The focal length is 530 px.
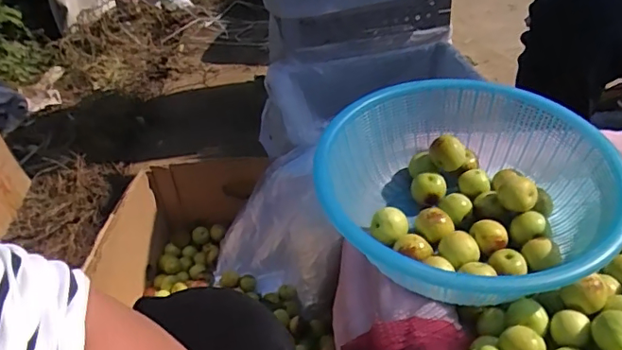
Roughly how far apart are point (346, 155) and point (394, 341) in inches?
8.08

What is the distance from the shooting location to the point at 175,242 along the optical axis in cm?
104.2

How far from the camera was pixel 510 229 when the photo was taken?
507 millimetres

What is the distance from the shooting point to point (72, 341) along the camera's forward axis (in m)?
0.268

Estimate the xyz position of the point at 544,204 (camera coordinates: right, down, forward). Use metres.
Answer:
(0.234, 0.030, 0.523)

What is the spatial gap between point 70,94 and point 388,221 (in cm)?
161.2

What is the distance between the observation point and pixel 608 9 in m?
0.726

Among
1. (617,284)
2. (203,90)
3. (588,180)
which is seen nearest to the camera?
(617,284)

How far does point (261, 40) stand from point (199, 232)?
3.395 ft

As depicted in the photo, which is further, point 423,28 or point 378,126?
point 423,28

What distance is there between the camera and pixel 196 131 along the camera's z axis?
5.078 feet

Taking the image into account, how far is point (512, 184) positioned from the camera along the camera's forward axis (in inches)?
19.86

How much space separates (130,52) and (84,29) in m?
0.279

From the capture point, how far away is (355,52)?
1221mm

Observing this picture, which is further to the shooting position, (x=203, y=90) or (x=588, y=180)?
(x=203, y=90)

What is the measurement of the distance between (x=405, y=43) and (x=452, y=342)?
932 millimetres

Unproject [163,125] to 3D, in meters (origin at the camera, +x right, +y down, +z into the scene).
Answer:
(-0.426, -0.143, 1.521)

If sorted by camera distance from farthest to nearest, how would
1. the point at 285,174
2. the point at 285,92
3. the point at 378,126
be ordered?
1. the point at 285,92
2. the point at 285,174
3. the point at 378,126

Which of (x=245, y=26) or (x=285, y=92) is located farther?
(x=245, y=26)

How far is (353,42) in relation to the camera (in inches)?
50.45

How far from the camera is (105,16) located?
2.269 m

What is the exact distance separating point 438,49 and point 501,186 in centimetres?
72.1

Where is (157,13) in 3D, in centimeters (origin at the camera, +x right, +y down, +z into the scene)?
(-65.4, -68.7, 224.5)
